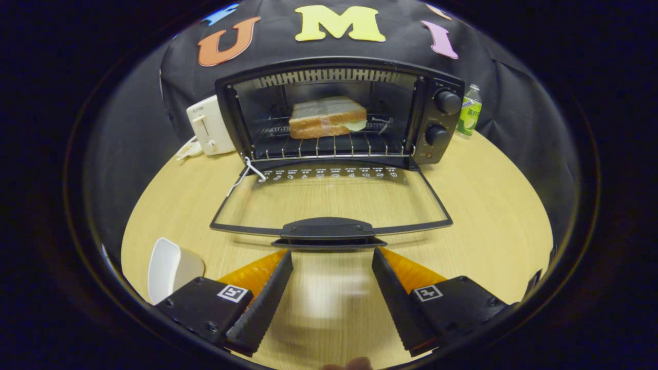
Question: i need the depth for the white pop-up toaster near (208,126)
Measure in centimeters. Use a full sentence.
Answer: Looking through the camera, the white pop-up toaster near (208,126) is about 25.4 centimeters away.

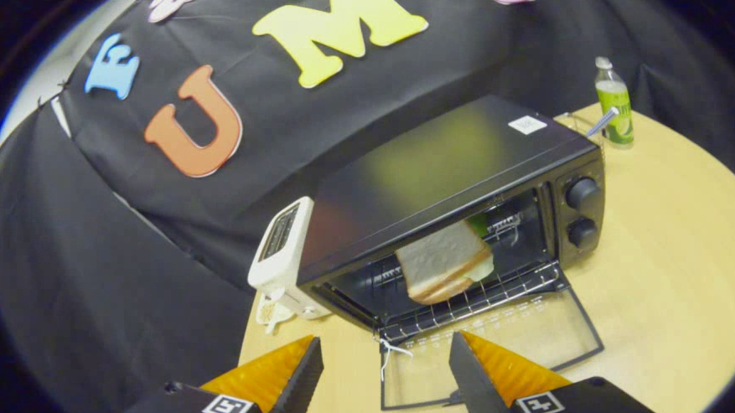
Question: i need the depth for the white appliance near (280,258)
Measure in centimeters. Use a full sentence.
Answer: Looking through the camera, the white appliance near (280,258) is about 38.4 centimeters away.

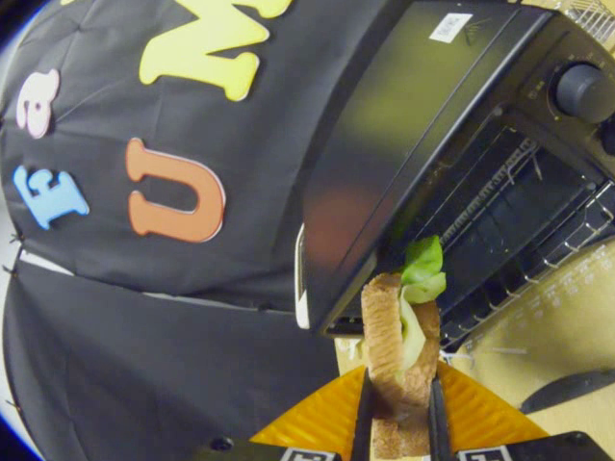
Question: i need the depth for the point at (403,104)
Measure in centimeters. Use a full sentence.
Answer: Looking through the camera, the point at (403,104) is about 19.8 centimeters away.

